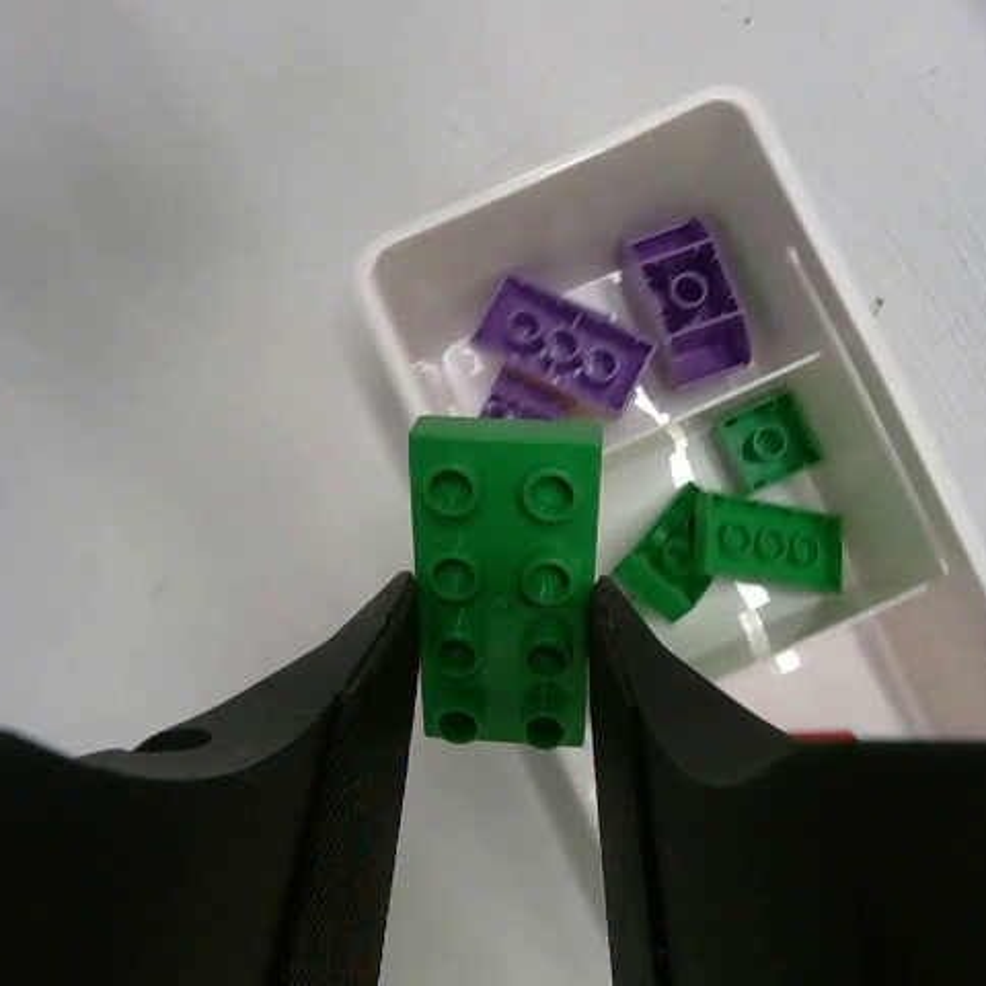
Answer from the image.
The real-world width of the green lego at (x=506, y=491) is close to 3.0cm.
Between the white tray and the green lego at (x=506, y=491), the nearer to the camera turns out to be the green lego.
